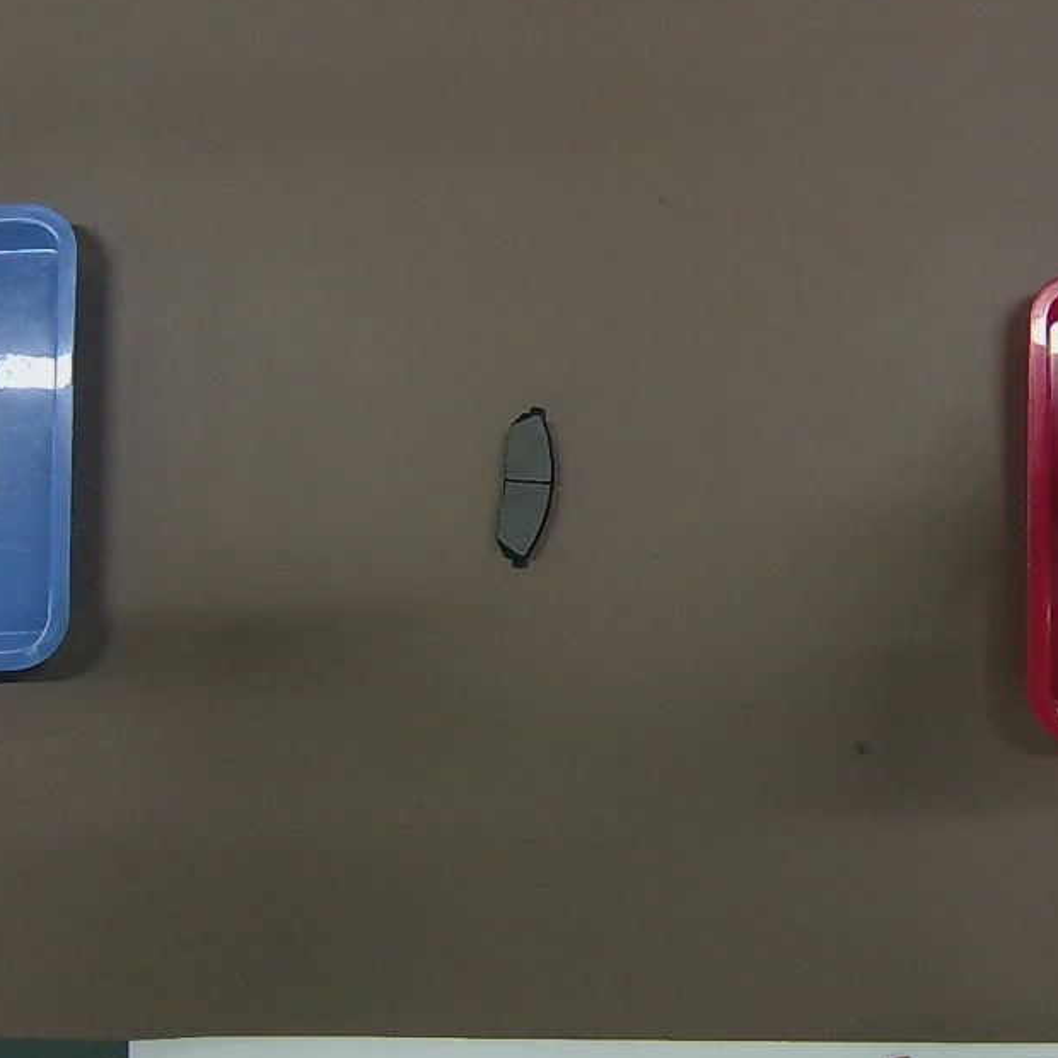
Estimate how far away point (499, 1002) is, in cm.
81.4
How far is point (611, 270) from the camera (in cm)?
87.6
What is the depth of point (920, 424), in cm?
85.6
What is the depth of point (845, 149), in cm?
88.3
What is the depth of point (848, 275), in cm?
87.4
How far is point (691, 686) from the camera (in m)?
0.841
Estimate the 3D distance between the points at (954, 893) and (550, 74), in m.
0.666
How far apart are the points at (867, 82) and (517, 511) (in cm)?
41.7
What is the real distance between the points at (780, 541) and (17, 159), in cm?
64.1
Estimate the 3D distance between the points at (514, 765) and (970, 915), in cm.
33.7
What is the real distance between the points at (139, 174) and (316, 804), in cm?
48.5
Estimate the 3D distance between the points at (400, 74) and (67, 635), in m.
0.475
